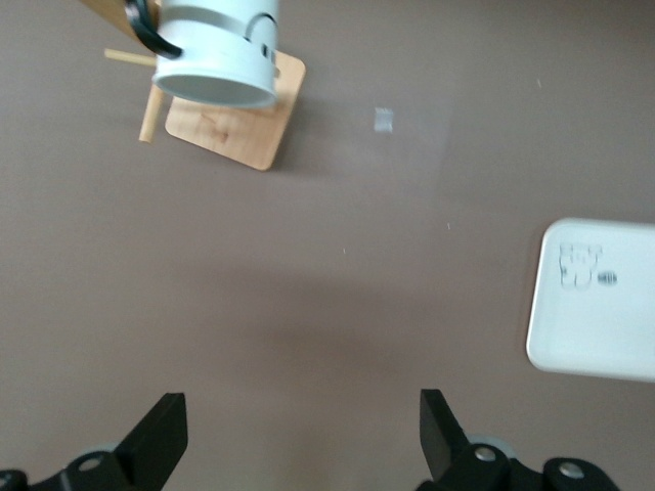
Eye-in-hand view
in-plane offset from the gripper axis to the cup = 70 millimetres left / 194 millimetres up
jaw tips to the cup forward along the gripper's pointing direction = 128 millimetres
